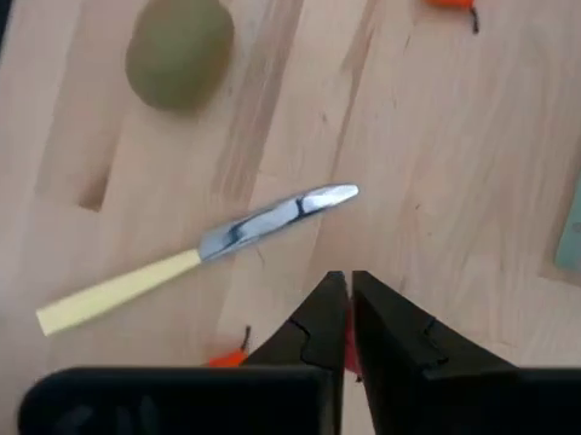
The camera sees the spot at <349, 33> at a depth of 24.5 centimeters.
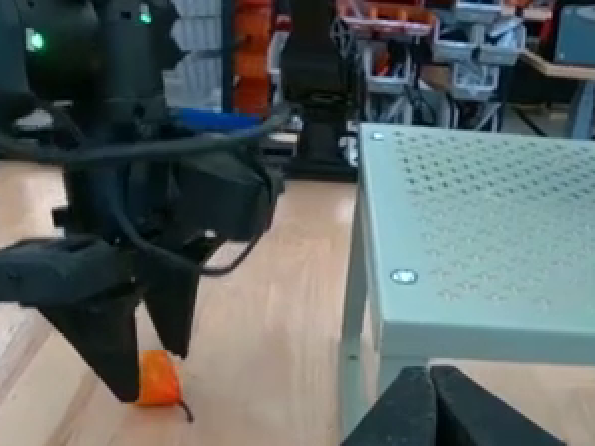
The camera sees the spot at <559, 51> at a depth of 222.7 centimeters.
